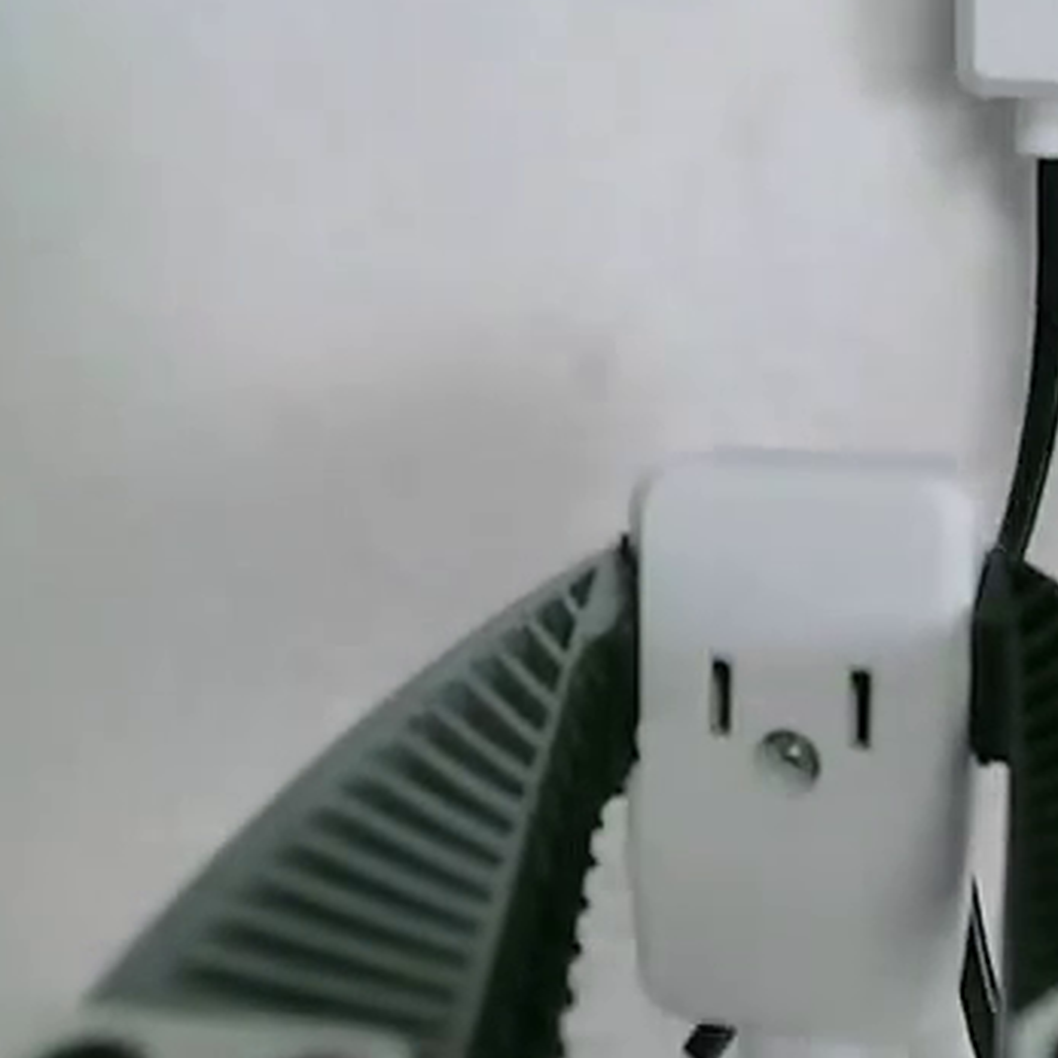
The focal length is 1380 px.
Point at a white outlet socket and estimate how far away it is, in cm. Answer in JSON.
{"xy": [803, 797], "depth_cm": 12.3}
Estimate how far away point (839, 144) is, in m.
0.166
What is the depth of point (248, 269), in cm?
17.8
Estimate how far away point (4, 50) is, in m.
0.174
